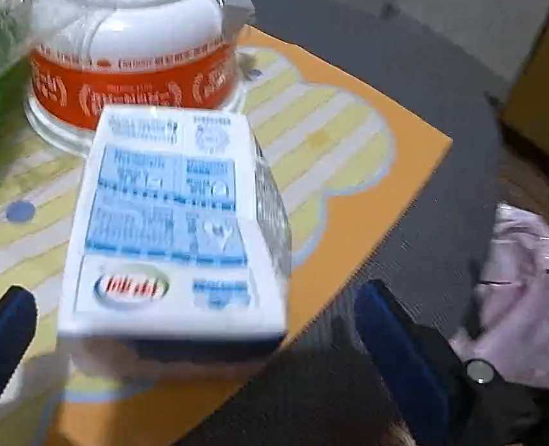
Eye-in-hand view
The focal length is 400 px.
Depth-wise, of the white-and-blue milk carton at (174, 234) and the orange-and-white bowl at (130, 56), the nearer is the white-and-blue milk carton.
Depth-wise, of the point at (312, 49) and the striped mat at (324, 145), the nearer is the striped mat at (324, 145).
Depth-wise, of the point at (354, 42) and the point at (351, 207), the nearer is the point at (351, 207).
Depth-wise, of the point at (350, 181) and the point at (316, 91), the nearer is the point at (350, 181).
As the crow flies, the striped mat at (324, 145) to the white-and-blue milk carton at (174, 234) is 128mm.
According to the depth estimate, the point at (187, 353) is 109mm from the camera.
